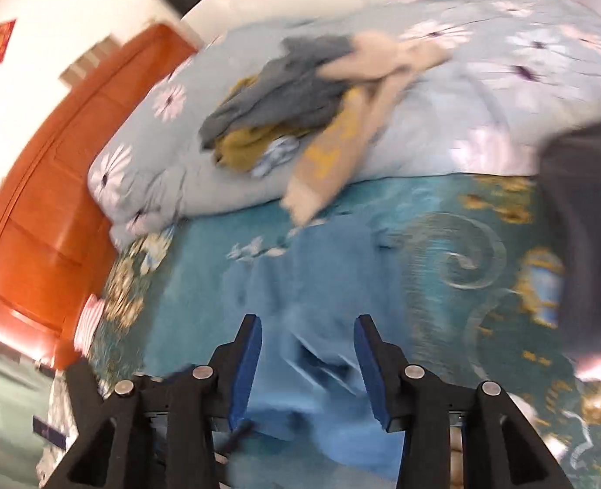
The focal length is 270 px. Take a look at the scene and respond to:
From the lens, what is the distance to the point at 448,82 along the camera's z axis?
11.63 inches

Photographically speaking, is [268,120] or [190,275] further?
[190,275]

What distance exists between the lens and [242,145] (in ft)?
1.357

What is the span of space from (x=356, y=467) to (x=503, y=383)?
0.157m

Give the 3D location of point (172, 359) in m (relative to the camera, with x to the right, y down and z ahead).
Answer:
(-0.229, 0.202, 0.403)

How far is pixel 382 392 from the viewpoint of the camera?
73 mm

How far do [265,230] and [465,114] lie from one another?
34.6 centimetres

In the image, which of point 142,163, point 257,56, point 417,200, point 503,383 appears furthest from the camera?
point 257,56

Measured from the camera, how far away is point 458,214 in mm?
263

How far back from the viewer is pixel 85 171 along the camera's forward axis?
74.6cm

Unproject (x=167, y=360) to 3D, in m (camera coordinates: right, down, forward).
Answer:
(-0.241, 0.208, 0.408)

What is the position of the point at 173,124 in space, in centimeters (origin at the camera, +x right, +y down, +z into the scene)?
(-42.2, -39.9, 74.9)

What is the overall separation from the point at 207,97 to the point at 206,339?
802 mm

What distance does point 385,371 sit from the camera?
0.079 metres

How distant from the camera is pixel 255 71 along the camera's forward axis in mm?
847

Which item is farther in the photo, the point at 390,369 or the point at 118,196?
the point at 118,196

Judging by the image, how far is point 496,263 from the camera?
8.46 inches

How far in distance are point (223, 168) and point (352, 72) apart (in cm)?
30.9

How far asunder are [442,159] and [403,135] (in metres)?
0.061

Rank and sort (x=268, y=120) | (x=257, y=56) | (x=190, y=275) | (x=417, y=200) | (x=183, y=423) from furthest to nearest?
(x=257, y=56) → (x=190, y=275) → (x=268, y=120) → (x=417, y=200) → (x=183, y=423)

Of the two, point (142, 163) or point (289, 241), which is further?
point (142, 163)

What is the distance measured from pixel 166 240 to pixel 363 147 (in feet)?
1.732

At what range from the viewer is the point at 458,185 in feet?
0.909
